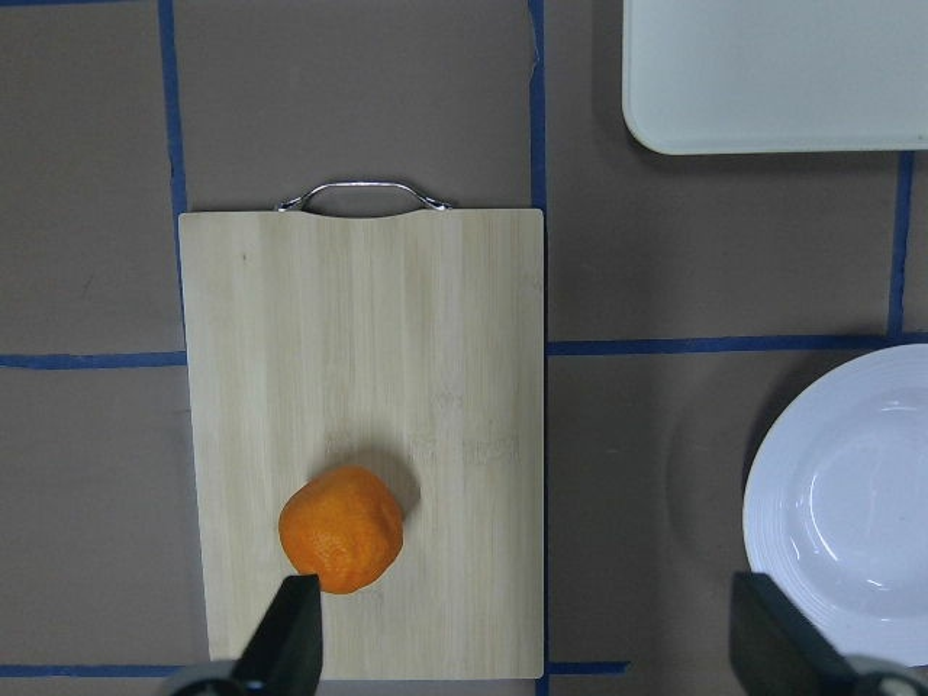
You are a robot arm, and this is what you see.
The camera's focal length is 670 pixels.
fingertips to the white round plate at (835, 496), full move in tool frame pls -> 24.2 centimetres right; 7.6 centimetres down; 29.6 centimetres forward
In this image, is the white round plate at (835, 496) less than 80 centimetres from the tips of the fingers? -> Yes
